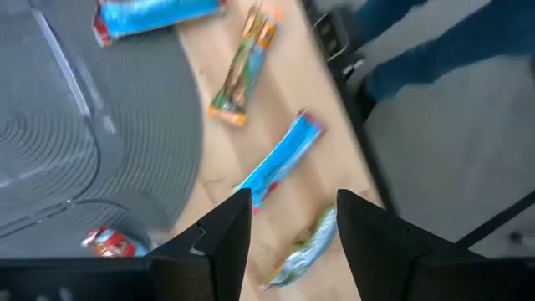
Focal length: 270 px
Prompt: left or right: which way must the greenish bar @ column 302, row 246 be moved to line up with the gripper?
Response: Left.

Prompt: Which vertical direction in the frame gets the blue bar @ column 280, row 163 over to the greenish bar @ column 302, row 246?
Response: Down.

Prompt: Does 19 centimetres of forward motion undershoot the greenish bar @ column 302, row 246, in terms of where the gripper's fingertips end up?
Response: No.

